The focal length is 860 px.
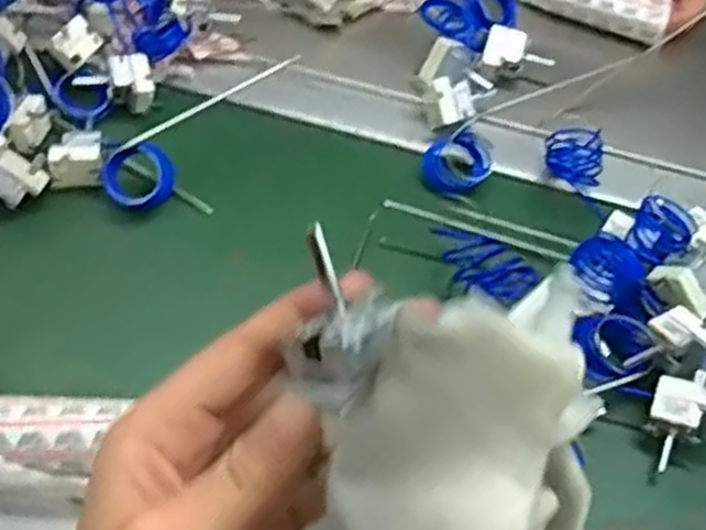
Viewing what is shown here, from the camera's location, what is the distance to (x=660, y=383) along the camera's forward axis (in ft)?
1.747

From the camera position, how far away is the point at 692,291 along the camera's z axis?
549mm

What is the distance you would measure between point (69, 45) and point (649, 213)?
448mm

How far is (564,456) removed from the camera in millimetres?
251

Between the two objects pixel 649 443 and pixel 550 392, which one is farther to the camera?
pixel 649 443

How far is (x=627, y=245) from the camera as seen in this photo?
0.586 meters

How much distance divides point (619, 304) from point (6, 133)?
17.37 inches

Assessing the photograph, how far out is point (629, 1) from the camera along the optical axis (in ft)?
2.446

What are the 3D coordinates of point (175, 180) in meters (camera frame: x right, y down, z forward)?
(-0.129, -0.061, 0.627)

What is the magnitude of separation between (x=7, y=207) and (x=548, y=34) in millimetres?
480

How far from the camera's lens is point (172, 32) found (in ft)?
2.192

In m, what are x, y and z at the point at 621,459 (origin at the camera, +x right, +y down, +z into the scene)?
(0.167, 0.121, 0.540)

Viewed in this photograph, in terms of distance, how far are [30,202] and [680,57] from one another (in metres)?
0.568

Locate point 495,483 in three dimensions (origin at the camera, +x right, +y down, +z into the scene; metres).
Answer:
(0.036, 0.055, 0.218)

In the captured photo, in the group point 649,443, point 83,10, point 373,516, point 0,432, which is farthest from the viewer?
point 83,10

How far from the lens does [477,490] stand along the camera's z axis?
216 millimetres

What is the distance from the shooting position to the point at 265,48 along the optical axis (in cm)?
72.8

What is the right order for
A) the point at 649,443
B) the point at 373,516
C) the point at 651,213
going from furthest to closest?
the point at 651,213
the point at 649,443
the point at 373,516

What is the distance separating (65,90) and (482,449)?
0.541 m

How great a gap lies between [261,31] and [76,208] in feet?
0.741

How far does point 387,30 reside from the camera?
76.3 centimetres

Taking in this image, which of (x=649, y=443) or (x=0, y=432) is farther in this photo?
(x=649, y=443)

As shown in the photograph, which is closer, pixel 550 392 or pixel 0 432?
pixel 550 392
